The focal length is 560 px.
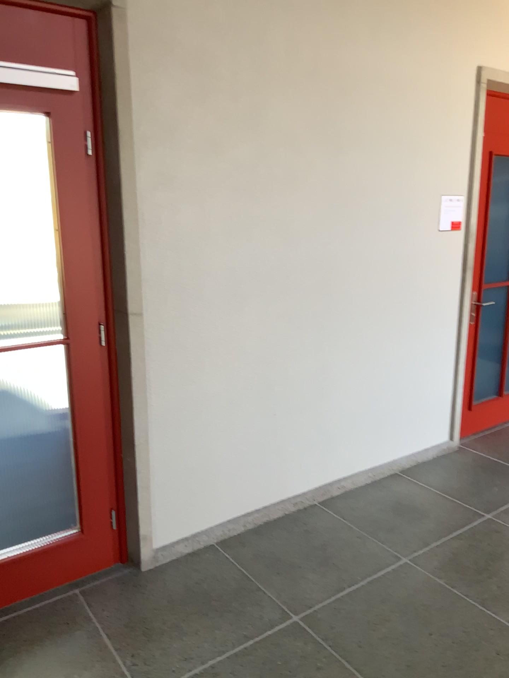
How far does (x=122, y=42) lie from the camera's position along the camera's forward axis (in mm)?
2143

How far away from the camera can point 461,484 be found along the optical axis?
3.36 meters

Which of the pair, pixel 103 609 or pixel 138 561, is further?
pixel 138 561

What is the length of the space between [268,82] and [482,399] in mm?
2736

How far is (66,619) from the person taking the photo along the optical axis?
2.27 meters

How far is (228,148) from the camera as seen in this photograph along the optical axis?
2.53 m

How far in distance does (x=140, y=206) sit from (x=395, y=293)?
172 centimetres

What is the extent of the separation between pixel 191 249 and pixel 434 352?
6.39 feet

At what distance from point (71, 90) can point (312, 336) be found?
1.65 meters

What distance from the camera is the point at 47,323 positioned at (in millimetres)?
2281

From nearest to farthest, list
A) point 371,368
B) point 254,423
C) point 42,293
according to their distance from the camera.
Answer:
point 42,293, point 254,423, point 371,368

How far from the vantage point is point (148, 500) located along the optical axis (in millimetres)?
2543

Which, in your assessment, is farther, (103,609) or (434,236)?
(434,236)

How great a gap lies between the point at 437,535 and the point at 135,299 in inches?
75.1

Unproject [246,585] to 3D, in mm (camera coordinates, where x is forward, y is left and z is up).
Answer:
(2463, 30, -1118)

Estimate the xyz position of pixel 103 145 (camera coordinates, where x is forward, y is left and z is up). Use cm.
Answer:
(228, 61, 76)

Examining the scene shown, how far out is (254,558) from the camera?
2.65 m

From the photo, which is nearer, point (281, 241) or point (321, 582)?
point (321, 582)

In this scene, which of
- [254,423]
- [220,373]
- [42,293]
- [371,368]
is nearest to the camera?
[42,293]

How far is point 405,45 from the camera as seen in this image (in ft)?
10.0

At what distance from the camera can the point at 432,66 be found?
3.20 metres

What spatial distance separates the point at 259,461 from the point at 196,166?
1530 millimetres

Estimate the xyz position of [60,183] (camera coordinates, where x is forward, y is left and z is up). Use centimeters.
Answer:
(219, 75, 58)
